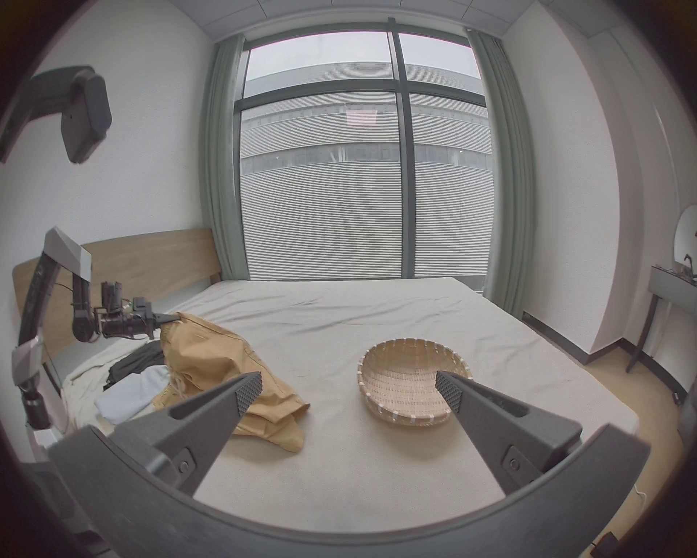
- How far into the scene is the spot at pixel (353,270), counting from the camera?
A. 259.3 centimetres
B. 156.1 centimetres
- B. 156.1 centimetres
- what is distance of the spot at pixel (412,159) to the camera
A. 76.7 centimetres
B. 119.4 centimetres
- B. 119.4 centimetres
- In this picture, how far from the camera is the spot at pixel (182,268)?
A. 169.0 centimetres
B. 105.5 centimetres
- B. 105.5 centimetres
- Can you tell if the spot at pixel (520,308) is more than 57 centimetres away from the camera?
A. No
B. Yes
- B. Yes
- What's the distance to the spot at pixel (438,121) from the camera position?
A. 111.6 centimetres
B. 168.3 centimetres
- A. 111.6 centimetres
